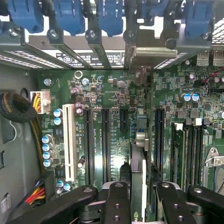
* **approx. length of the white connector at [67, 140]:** 9 cm
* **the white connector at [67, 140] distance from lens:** 20 cm
